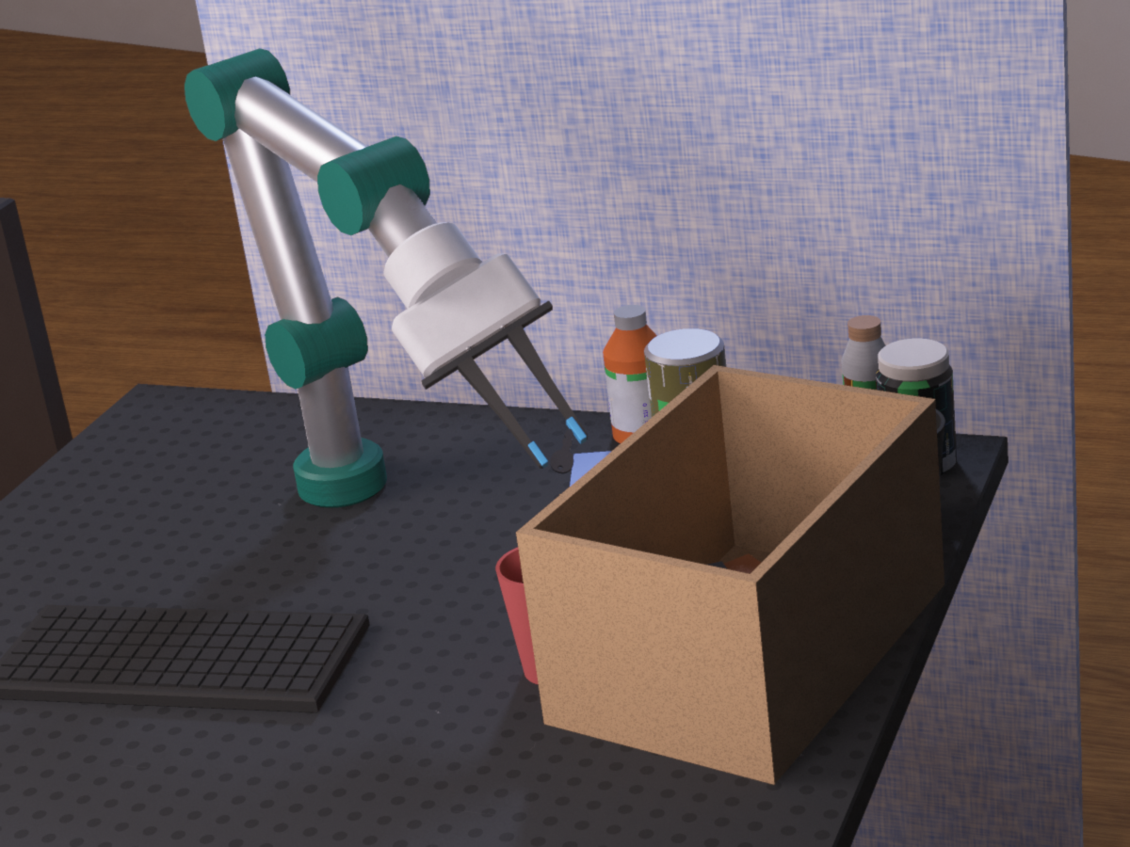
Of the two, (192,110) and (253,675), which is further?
(192,110)

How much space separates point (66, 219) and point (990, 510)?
3.176 meters

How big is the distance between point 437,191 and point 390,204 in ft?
2.117

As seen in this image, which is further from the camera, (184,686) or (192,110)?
(192,110)

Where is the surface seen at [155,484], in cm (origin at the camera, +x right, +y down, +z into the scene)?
(-39.8, 5.9, 216.9)

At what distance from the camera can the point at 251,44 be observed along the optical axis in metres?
2.477

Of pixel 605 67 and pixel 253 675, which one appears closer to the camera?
pixel 253 675

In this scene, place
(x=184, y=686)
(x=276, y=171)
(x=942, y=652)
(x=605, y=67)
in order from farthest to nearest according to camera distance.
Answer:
(x=942, y=652)
(x=605, y=67)
(x=276, y=171)
(x=184, y=686)

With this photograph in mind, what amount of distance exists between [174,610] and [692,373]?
0.508 m

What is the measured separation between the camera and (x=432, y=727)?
1732 mm

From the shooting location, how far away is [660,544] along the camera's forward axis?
1.811 metres

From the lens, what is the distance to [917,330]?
2.345m

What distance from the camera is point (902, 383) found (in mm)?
1953

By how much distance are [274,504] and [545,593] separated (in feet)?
1.702

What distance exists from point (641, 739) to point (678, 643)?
4.08 inches

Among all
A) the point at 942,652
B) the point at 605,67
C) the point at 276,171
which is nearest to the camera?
the point at 276,171

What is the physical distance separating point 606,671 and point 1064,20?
0.878 m

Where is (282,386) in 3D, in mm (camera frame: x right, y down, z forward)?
(-339, -45, 2680)

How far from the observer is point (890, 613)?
1.744 m

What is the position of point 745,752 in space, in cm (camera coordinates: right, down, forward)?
(13.1, 23.8, 161.4)

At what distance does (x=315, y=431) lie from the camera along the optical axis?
206.4 cm

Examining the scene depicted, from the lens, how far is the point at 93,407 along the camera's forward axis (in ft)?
13.582

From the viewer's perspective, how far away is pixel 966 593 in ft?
8.104
